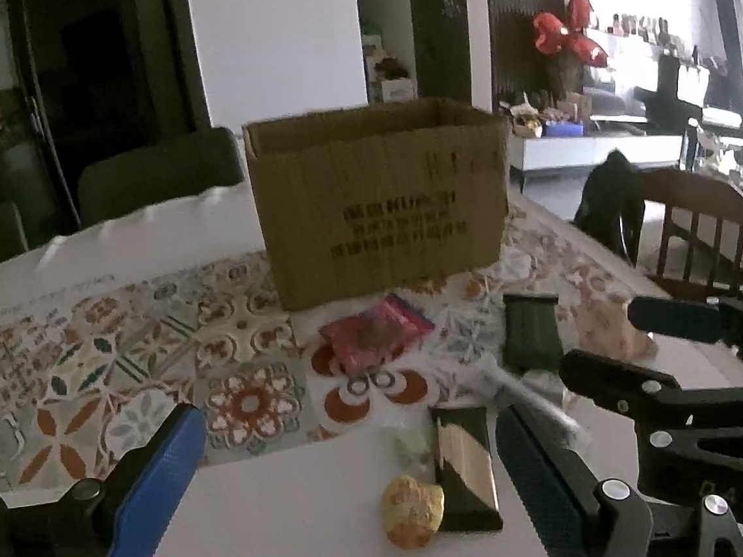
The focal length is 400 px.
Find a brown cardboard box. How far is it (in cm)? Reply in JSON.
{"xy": [385, 195], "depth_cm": 32.1}
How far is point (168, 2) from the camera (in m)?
1.016
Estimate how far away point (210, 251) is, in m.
0.492
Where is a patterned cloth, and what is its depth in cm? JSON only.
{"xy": [42, 401], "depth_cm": 29.5}
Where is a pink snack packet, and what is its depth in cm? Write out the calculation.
Pixel: (363, 339)
Endpoints: (334, 353), (421, 312)
Size in the image = √((421 - 334)² + (353 - 312)²) = 96 px
Real size ≈ 7.8 cm
Distance = focal length · real size / size in the image = 400 · 7.8 / 96 = 32.5 cm
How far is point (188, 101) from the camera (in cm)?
124.0
